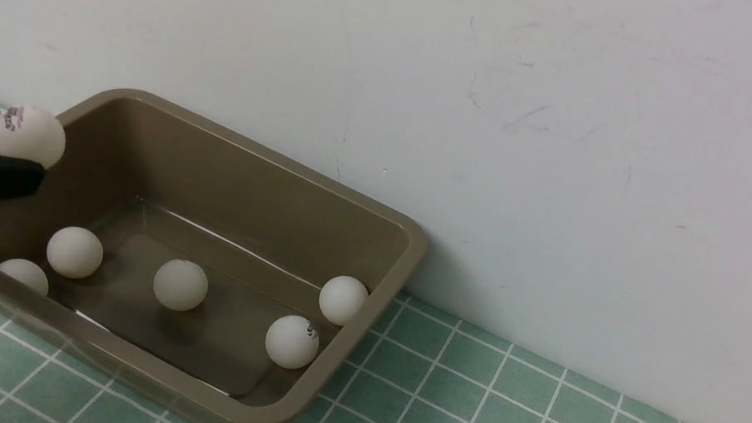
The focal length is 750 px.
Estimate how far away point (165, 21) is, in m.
0.585
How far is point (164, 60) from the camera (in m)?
0.612
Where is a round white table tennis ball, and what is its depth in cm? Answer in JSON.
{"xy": [27, 130], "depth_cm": 44.5}
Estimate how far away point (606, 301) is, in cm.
56.6
